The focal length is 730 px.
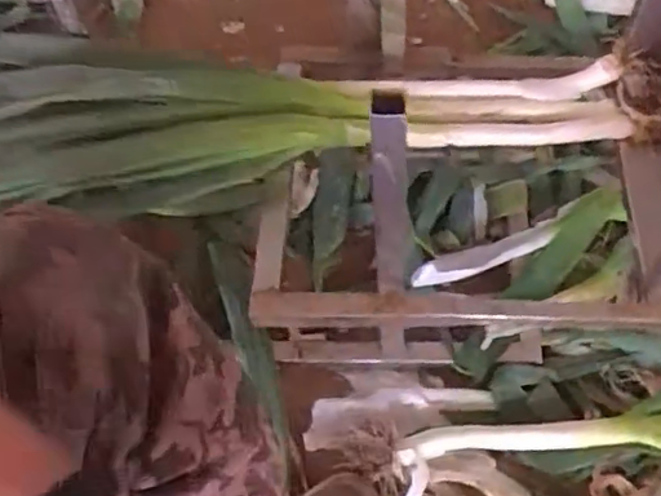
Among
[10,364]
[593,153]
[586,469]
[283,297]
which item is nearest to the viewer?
[10,364]

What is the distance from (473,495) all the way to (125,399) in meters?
0.468

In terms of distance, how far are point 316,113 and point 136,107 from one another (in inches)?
7.65

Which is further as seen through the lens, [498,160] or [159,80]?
[498,160]

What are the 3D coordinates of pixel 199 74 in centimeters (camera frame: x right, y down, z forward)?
(-13.5, -18.1, 78.2)

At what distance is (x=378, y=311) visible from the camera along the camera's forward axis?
69.0 cm

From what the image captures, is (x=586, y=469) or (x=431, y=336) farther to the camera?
(x=431, y=336)

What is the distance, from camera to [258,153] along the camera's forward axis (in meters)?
0.789

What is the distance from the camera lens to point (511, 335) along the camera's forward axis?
845 mm

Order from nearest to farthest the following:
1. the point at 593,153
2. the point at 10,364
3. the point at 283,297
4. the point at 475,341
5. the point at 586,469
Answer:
the point at 10,364 < the point at 283,297 < the point at 586,469 < the point at 475,341 < the point at 593,153

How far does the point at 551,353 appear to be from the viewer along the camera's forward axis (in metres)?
0.857

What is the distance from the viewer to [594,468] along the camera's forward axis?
771 mm

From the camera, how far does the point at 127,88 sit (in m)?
0.801

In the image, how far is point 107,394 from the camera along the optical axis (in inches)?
17.04

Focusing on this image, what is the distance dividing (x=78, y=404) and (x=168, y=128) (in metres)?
0.428

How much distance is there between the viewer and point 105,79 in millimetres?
808

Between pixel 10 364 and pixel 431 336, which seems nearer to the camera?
pixel 10 364

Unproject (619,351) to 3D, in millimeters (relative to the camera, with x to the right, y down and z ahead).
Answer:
(345, 124, 840)

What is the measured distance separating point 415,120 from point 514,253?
0.765ft

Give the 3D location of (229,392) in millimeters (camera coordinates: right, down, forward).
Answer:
(-65, 93, 481)

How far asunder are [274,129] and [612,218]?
458 millimetres

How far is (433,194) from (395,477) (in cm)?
37.1

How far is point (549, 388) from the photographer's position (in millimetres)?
813
